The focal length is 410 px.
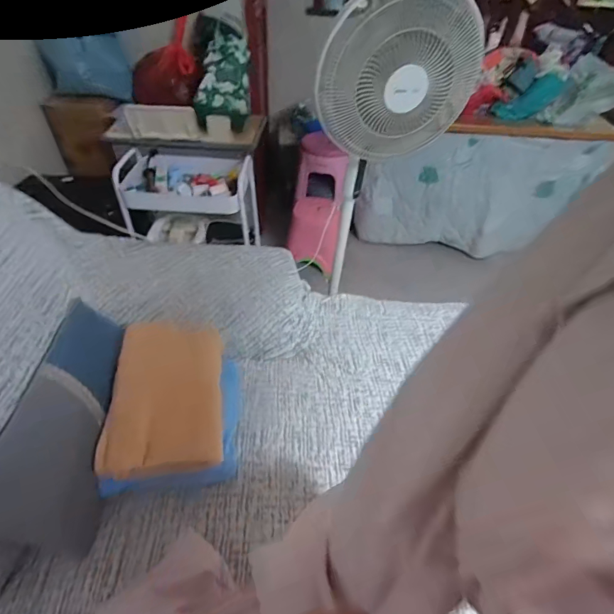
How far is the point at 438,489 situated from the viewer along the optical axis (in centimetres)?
36.4

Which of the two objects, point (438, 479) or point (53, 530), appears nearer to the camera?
point (438, 479)

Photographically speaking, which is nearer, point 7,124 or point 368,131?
point 368,131

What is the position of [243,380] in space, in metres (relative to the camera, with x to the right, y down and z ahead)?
(-0.185, 0.214, 1.189)

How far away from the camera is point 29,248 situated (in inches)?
43.64

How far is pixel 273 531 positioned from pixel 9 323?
78.8 centimetres

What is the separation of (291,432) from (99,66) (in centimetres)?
156.2

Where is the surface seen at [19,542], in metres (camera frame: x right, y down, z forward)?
(-0.585, 0.479, 0.831)

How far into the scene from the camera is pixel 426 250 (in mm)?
2562

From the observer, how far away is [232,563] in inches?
32.97

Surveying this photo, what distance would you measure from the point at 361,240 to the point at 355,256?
11.3 cm

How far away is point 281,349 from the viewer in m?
1.28

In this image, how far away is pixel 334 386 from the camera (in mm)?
1172

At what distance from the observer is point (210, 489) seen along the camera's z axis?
0.96 meters

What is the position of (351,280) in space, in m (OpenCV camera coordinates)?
(0.292, -0.175, 2.684)

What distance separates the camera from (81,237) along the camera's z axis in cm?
134.7

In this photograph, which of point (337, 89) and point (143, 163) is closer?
point (337, 89)

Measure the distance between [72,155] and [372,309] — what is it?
149.0cm

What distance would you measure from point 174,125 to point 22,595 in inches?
58.83

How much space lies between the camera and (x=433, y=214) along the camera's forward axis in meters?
2.40

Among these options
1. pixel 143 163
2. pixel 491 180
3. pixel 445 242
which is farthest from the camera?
pixel 445 242

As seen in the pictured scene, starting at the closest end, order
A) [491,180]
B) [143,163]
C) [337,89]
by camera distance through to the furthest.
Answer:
[337,89] → [143,163] → [491,180]

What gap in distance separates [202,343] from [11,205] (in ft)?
2.25
